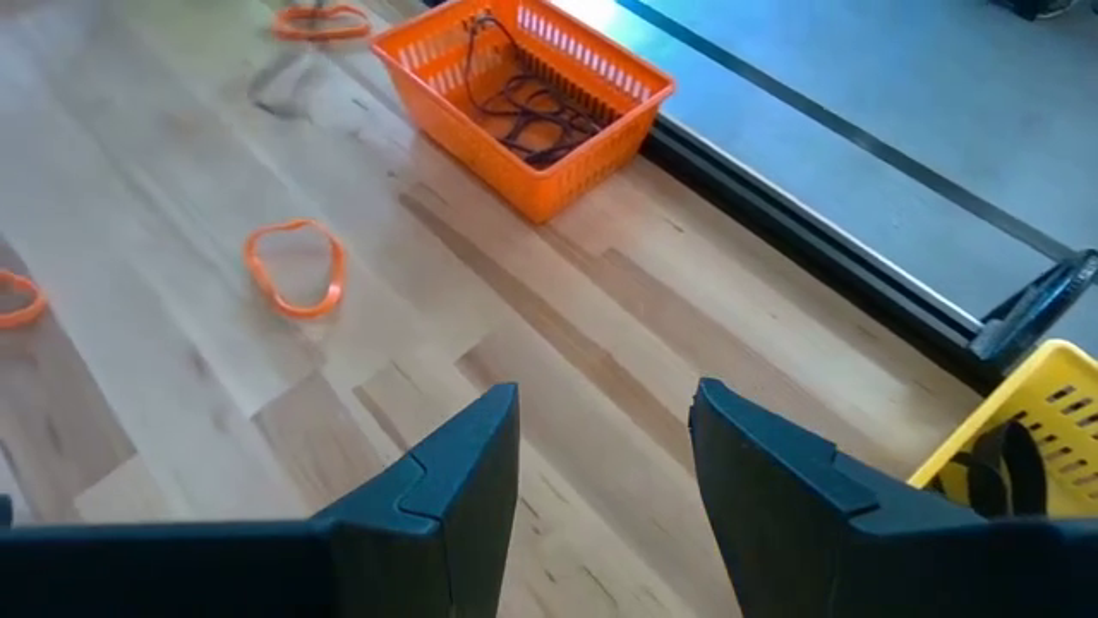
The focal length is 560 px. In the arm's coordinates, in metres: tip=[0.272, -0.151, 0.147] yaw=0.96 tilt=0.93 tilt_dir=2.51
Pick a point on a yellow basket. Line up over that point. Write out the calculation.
Yellow basket: pixel (1047, 395)
Where the gripper would land: (576, 547)
Gap right in the picture ≈ 0.211 m
Gap up in the picture ≈ 0.058 m
Picture right, in the arm's axes = (cos(yaw), sin(yaw)) = (cos(0.96), sin(0.96)) = (0.574, 0.819)
Picture up, in the arm's axes = (-sin(yaw), cos(yaw)) = (-0.819, 0.574)
Move = gap right · picture right + gap up · picture up = 0.211 · (0.574, 0.819) + 0.058 · (-0.819, 0.574) = (0.074, 0.206) m
Target = tip + move = (0.272, -0.151) + (0.074, 0.206) = (0.346, 0.055) m
Distance to move = √(0.074² + 0.206²) = 0.219 m
Already lined up (within 0.02 m)? 0.219 ≥ 0.02, so no
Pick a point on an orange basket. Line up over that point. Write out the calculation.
Orange basket: pixel (615, 86)
Where the gripper would land: (576, 547)
Gap right in the picture ≈ 0.025 m
Gap up in the picture ≈ 0.262 m
Picture right, in the arm's axes = (cos(yaw), sin(yaw)) = (cos(0.96), sin(0.96)) = (0.574, 0.819)
Picture up, in the arm's axes = (-sin(yaw), cos(yaw)) = (-0.819, 0.574)
Move = gap right · picture right + gap up · picture up = 0.025 · (0.574, 0.819) + 0.262 · (-0.819, 0.574) = (-0.200, 0.171) m
Target = tip + move = (0.272, -0.151) + (-0.200, 0.171) = (0.072, 0.020) m
Distance to move = √((-0.200)² + 0.171²) = 0.263 m
Already lined up (within 0.02 m)? 0.263 ≥ 0.02, so no
